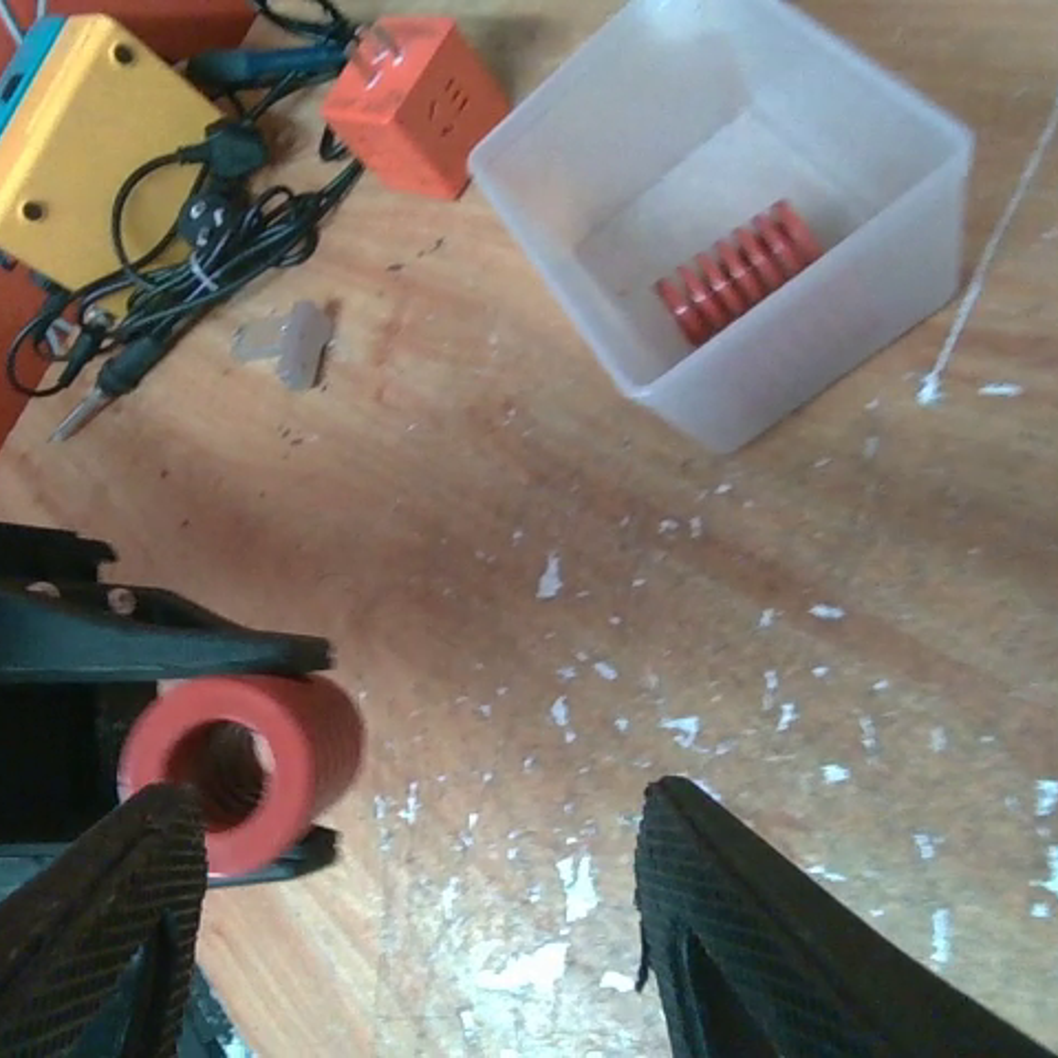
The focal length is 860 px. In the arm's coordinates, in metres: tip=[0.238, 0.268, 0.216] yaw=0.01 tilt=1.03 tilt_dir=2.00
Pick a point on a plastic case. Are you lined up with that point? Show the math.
Plastic case: at (702, 111)
Spot straight below the gripper: (829, 880)
Gap right in the picture: about 0.011 m, ignoring height (the point only appears left of the landing spot because of the viewpoint)
Gap up in the picture: about 0.286 m
Picture right, in the arm's axes = (cos(yaw), sin(yaw)) = (cos(0.01), sin(0.01)) = (1.000, 0.010)
Picture up, in the arm's axes = (-sin(yaw), cos(yaw)) = (-0.010, 1.000)
Move = gap right * picture right + gap up * picture up = 0.011 * (1.000, 0.010) + 0.286 * (-0.010, 1.000) = (0.008, 0.286) m
Target = tip + move = (0.238, 0.268) + (0.008, 0.286) = (0.246, 0.554) m
Distance to move = sqrt(0.008^2 + 0.286^2) = 0.286 m
Lined up (within 0.02 m)? 0.286 >= 0.02, so no
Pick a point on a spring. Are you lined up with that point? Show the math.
Spring: at (746, 265)
Spot straight below the gripper: (829, 880)
Gap right in the picture: about 0.017 m, ignoring height (the point only appears left of the landing spot because of the viewpoint)
Gap up in the picture: about 0.194 m
Picture right, in the arm's axes = (cos(yaw), sin(yaw)) = (cos(0.01), sin(0.01)) = (1.000, 0.010)
Picture up, in the arm's axes = (-sin(yaw), cos(yaw)) = (-0.010, 1.000)
Move = gap right * picture right + gap up * picture up = 0.017 * (1.000, 0.010) + 0.194 * (-0.010, 1.000) = (0.015, 0.194) m
Target = tip + move = (0.238, 0.268) + (0.015, 0.194) = (0.253, 0.462) m
Distance to move = sqrt(0.015^2 + 0.194^2) = 0.195 m
Lined up (within 0.02 m)? 0.195 >= 0.02, so no
